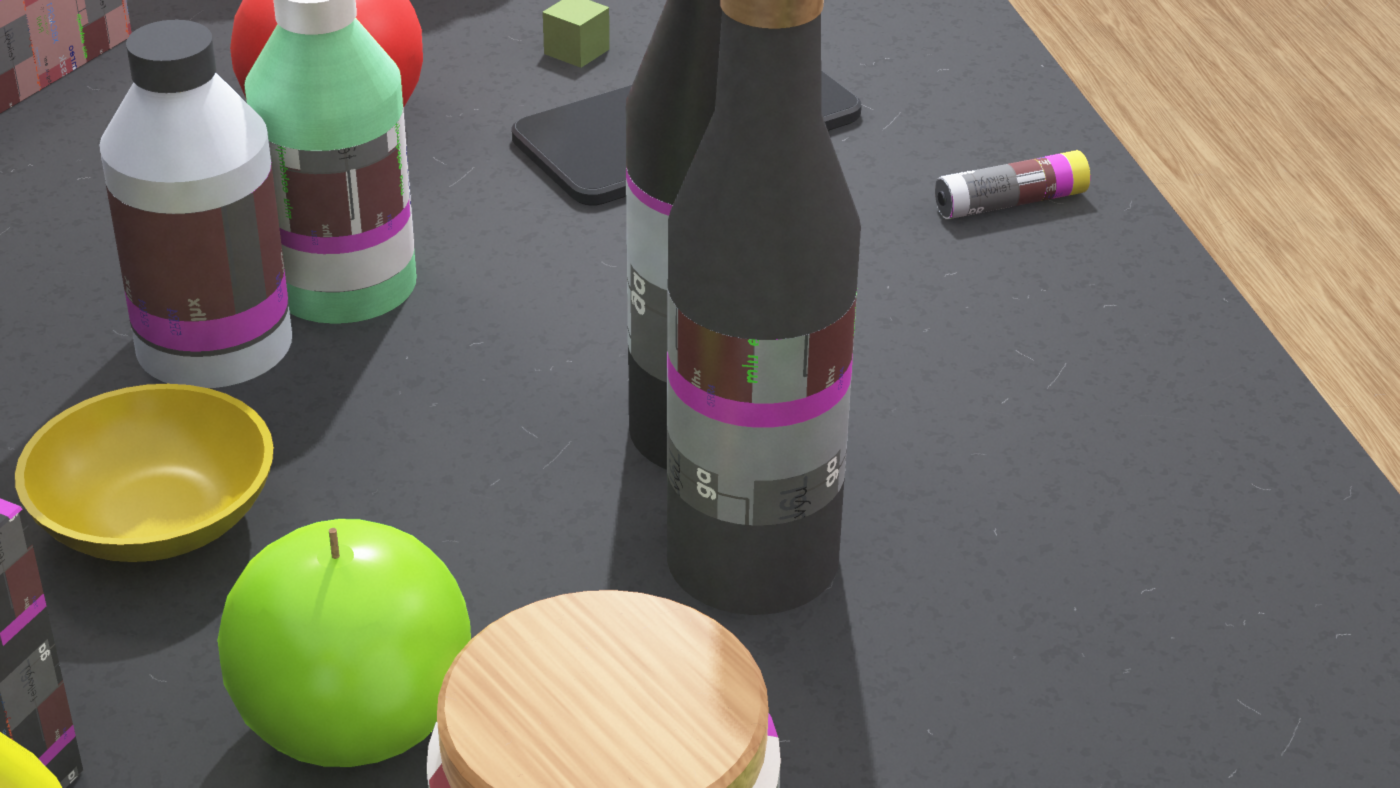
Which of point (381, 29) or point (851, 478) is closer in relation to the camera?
point (851, 478)

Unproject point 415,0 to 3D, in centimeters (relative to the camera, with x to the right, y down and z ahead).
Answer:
(-14.0, -19.3, 110.5)

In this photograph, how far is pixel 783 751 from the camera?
2.331 ft

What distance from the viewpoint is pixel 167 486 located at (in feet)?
2.64

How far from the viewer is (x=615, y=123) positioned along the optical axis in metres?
1.00

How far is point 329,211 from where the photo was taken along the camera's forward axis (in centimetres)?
85.8

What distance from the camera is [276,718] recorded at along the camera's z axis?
26.27 inches

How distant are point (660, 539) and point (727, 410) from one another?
0.314 ft

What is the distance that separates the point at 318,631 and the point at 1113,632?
0.880 ft

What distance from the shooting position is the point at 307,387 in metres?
0.86

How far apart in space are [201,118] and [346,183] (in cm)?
7.0

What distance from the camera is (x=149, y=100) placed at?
79.8 cm

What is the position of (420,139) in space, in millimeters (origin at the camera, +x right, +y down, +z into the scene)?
(-124, -113, 1001)

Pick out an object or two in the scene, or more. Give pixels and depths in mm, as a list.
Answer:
- bottle [760, 326]: 687 mm
- block [576, 31]: 1043 mm

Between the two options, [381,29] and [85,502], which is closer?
[85,502]

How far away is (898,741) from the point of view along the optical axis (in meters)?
0.71

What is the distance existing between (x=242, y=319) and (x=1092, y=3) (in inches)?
77.60

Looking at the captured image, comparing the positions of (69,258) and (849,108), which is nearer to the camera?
(69,258)
